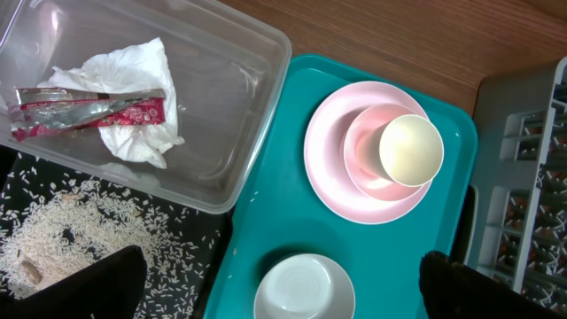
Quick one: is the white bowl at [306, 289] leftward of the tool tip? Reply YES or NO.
NO.
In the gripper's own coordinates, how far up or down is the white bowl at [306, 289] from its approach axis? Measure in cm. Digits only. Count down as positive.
+24.3
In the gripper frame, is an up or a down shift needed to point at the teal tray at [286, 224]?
down
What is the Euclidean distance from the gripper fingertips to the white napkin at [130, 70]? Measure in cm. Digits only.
31.1
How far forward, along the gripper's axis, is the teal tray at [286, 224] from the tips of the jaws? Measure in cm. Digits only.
23.0
